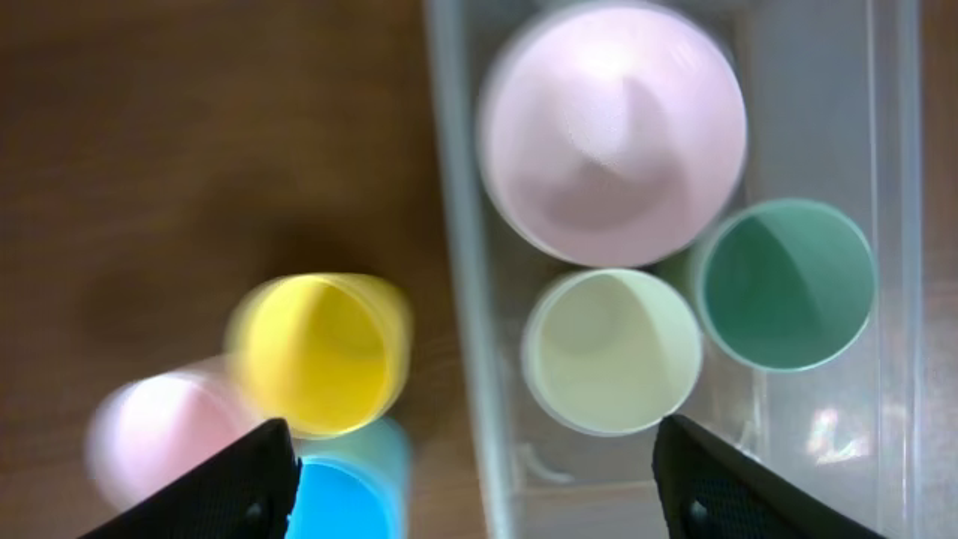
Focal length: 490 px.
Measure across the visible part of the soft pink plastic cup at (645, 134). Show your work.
True span ≈ 12.6 cm
Edge pixels: (478, 134), (746, 134)
Span in pixels = 746 − 478 = 268 px
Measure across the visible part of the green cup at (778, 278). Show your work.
True span ≈ 7.5 cm
Edge pixels: (735, 214), (831, 356)
Span in pixels = √((831 − 735)² + (356 − 214)²) = 171 px
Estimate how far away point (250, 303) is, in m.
0.310
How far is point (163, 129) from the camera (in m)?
0.298
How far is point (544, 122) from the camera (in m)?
0.264
